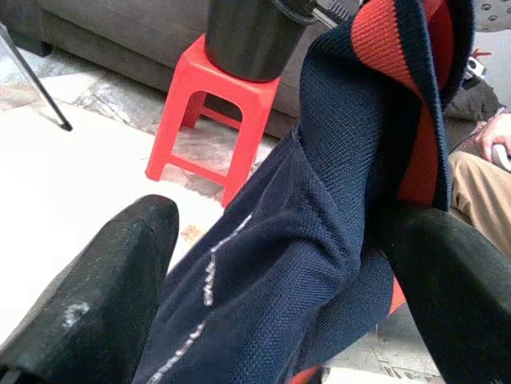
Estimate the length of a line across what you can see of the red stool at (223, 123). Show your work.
Actual size ≈ 28.1 cm
Edge pixels: (165, 104), (261, 136)
Size in pixels = √((261 − 165)² + (136 − 104)²) = 101 px
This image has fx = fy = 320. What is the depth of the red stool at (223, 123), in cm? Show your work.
Depth = focal length × actual size ÷ size in pixels = 320 × 28.1 ÷ 101 = 89.0 cm
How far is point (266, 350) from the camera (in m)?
0.069
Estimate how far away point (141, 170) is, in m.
1.051
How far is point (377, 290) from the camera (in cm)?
10.1
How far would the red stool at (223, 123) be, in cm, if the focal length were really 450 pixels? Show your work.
Depth = focal length × actual size ÷ size in pixels = 450 × 28.1 ÷ 101 = 125.2 cm
